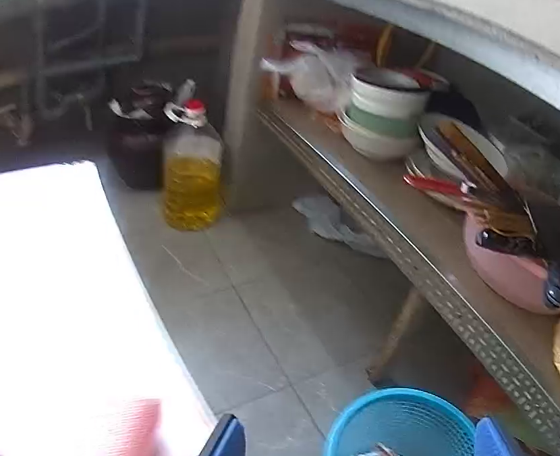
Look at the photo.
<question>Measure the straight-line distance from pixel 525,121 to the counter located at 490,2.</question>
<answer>20.9 inches.</answer>
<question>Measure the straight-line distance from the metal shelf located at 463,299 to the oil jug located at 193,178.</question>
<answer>30.4 inches.</answer>
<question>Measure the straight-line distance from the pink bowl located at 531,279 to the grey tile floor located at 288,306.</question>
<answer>23.8 inches.</answer>
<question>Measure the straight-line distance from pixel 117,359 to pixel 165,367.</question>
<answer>1.5 inches.</answer>
